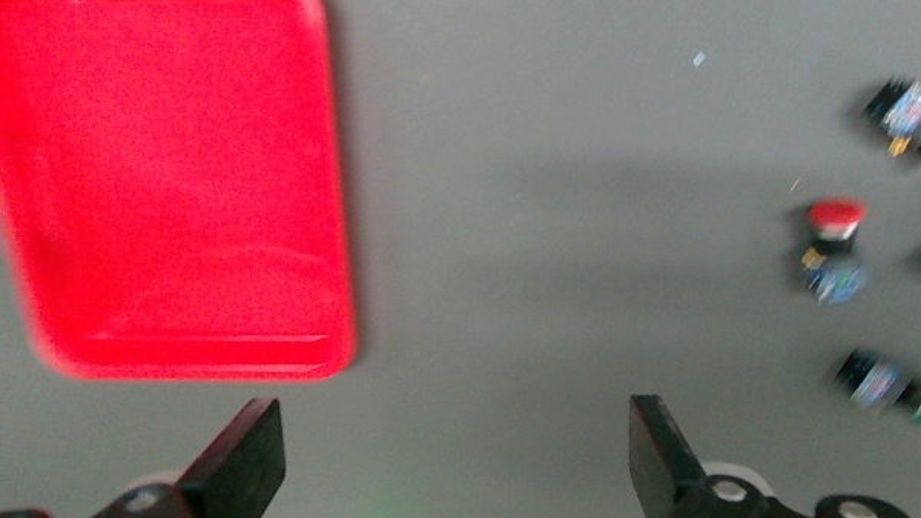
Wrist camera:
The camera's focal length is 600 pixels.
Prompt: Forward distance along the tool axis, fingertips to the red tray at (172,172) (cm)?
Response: 31.7 centimetres.

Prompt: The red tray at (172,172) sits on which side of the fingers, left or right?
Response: Left.

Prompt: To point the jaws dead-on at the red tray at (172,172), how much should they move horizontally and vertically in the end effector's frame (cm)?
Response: 25.0 centimetres left / 6.5 centimetres up.

